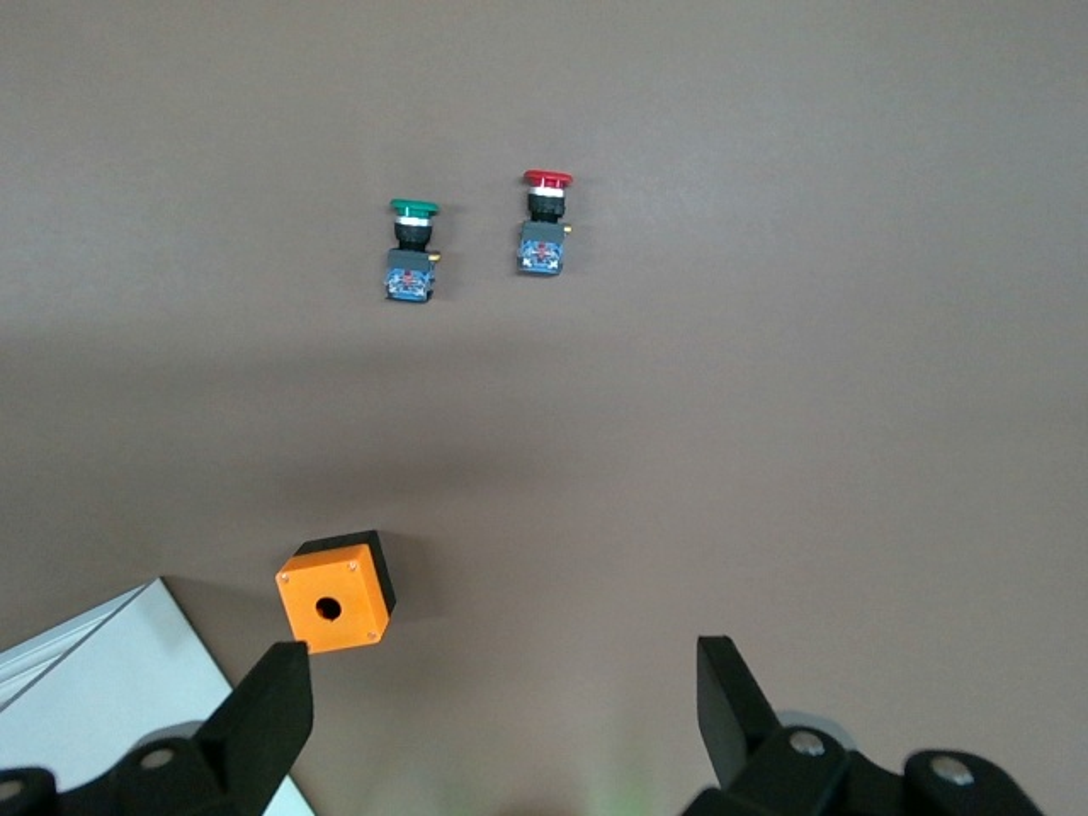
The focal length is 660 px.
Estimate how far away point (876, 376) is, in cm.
56.8
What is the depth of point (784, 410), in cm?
57.5
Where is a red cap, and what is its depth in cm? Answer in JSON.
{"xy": [556, 179], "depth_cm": 50.7}
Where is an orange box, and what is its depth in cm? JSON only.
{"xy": [334, 585], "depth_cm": 54.9}
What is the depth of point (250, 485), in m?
0.594
